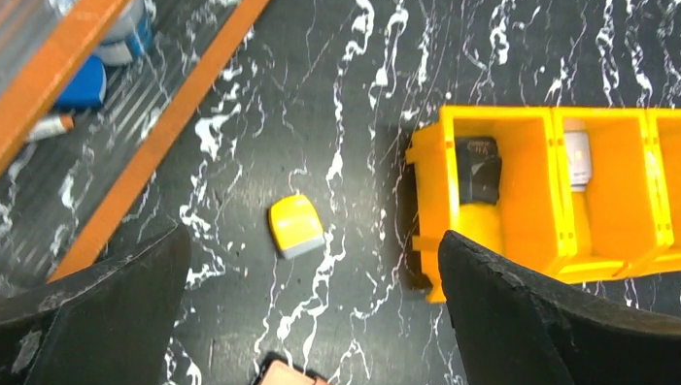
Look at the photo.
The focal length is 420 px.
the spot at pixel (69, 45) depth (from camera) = 214 mm
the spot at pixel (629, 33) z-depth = 558 mm
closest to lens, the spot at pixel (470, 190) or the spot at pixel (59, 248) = the spot at pixel (59, 248)
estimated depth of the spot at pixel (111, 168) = 353 mm
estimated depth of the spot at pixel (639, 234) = 449 mm
